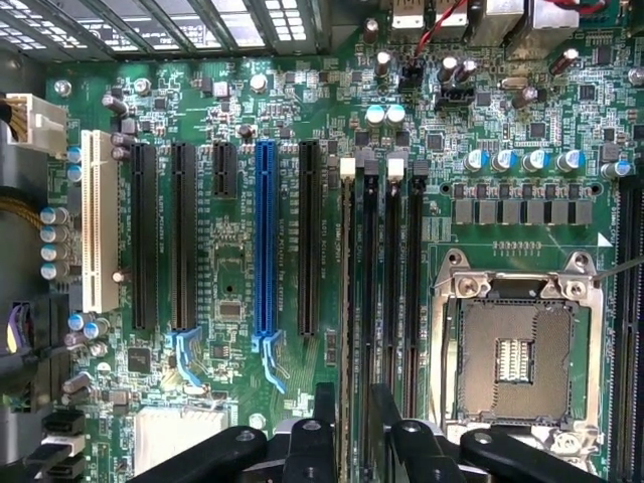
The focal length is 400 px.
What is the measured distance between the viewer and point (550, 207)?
17.6 centimetres

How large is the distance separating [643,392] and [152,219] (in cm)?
24.2

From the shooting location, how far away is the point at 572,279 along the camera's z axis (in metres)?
0.177

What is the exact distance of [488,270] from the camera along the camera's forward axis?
183 millimetres

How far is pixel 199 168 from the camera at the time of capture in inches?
7.66

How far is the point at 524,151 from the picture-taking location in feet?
0.592

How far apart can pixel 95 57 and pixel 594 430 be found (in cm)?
29.7

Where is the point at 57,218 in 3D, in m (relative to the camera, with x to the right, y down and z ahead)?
(-0.131, -0.014, 0.194)

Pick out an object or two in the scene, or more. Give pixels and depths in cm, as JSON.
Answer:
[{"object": "bare CPU socket", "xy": [513, 352], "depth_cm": 18.3}, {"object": "ram", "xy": [348, 302], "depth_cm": 18.4}]

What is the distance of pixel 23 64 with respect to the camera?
0.193 meters

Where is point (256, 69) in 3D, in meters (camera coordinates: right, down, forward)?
(-0.031, -0.085, 0.191)

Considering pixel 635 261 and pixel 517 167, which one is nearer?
pixel 635 261

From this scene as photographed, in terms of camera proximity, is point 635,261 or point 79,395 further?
point 79,395

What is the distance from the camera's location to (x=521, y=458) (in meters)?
0.086

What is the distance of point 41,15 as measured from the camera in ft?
0.514

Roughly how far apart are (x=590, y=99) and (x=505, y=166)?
0.051 metres

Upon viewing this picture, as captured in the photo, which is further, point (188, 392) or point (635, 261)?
point (188, 392)
